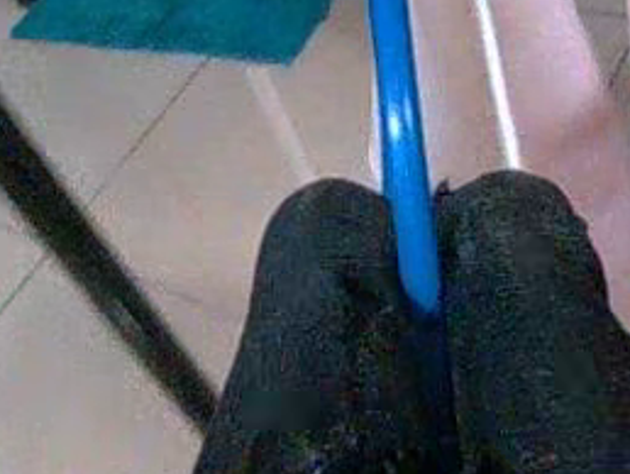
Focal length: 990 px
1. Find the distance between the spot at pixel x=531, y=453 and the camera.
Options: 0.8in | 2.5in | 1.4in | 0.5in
2.5in
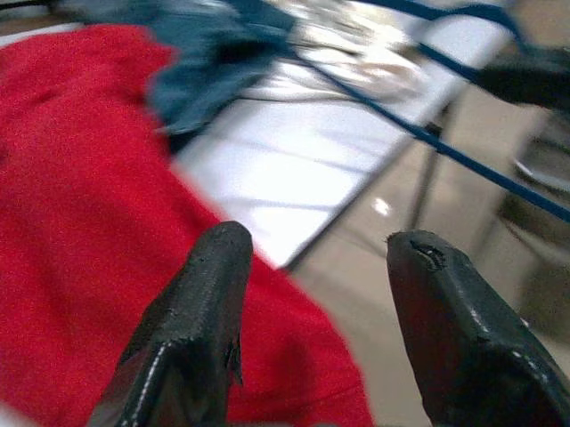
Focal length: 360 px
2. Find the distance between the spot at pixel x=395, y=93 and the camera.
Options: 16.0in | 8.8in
16.0in
